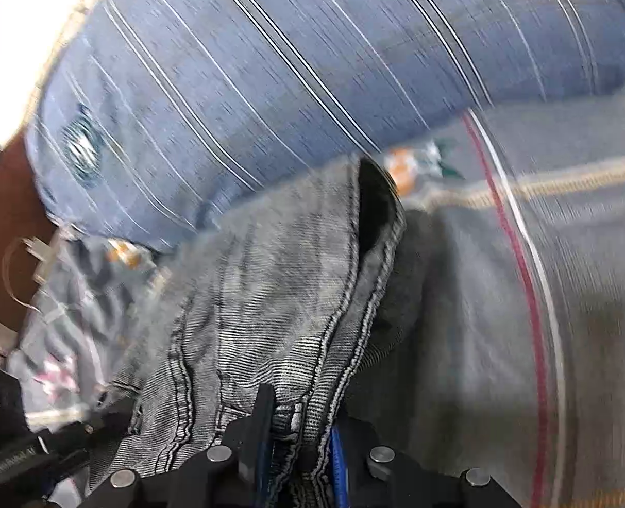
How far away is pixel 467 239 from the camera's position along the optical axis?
0.19 metres

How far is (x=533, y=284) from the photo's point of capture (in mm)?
148

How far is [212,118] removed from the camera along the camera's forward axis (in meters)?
0.38

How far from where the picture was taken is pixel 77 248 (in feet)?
1.76

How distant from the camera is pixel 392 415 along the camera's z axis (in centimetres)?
15.3

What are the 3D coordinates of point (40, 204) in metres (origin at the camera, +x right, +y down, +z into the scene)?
(-0.709, -0.173, 0.607)

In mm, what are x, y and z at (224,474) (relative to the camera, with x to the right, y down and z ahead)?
(-23, 57, 66)

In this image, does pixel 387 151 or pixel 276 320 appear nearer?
pixel 276 320

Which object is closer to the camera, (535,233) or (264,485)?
(264,485)

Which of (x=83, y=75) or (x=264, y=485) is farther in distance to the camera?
(x=83, y=75)

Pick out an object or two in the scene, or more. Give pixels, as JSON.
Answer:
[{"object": "pants", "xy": [270, 298]}]

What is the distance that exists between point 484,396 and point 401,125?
305 mm

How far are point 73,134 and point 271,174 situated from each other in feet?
1.34

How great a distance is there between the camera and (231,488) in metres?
0.06

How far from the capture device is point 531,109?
248 mm

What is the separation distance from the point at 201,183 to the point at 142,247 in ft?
0.73

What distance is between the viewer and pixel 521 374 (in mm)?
127

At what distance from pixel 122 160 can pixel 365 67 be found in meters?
0.40
